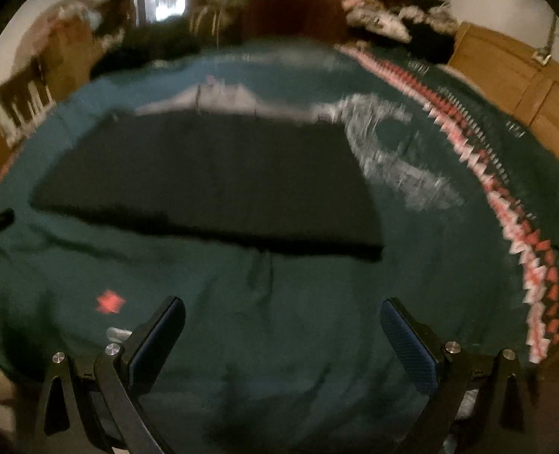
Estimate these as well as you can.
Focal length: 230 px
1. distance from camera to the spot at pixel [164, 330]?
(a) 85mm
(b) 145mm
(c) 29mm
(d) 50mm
a
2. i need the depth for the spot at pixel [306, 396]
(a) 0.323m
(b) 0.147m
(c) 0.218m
b
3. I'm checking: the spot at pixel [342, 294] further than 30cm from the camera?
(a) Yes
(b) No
b
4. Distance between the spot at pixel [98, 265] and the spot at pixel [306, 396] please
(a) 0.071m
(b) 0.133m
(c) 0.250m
c
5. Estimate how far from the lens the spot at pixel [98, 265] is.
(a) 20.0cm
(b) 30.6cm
a
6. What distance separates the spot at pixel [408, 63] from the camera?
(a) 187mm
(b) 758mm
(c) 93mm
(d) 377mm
b
